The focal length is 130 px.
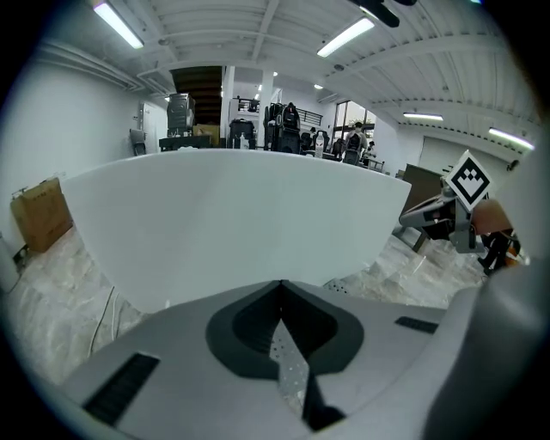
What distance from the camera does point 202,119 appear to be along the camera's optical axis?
282.6cm

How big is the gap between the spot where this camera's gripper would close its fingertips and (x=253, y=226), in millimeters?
218

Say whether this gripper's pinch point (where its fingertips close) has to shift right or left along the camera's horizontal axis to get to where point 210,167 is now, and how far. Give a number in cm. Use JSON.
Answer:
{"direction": "left", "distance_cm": 13.4}

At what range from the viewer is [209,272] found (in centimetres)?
34.1

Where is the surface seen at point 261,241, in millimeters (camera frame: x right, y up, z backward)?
(-42, -65, -348)

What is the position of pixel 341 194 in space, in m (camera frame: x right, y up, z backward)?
(0.187, 0.068, -0.351)

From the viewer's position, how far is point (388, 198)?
0.448 m

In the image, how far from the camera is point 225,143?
2.761 m

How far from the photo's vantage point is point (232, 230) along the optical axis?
0.994 feet

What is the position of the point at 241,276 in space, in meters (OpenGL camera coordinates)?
(-0.112, -0.186, -0.385)

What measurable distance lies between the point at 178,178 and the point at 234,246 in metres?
0.207

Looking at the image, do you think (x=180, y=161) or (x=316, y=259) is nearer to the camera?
(x=180, y=161)

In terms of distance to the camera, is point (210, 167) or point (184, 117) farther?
point (184, 117)

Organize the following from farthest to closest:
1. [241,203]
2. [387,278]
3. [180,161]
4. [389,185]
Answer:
[387,278] > [389,185] > [241,203] > [180,161]

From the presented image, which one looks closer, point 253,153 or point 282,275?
point 253,153

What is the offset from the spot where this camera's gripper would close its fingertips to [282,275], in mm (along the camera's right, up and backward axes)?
(10, -153, -331)

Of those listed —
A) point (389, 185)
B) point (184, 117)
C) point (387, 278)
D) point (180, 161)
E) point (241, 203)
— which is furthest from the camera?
point (184, 117)

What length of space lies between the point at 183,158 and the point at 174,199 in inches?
3.37

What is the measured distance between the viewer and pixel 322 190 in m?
0.323

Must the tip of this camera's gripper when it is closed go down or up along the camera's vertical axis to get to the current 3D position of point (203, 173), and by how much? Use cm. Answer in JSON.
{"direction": "up", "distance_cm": 13.9}

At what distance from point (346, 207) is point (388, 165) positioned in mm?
5759

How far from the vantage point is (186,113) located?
6.524ft

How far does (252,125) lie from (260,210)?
10.083 ft

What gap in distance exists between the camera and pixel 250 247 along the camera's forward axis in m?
0.346

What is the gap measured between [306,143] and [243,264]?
172.40 inches

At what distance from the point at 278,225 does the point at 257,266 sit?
15.7 centimetres

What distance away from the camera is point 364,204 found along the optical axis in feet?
1.331
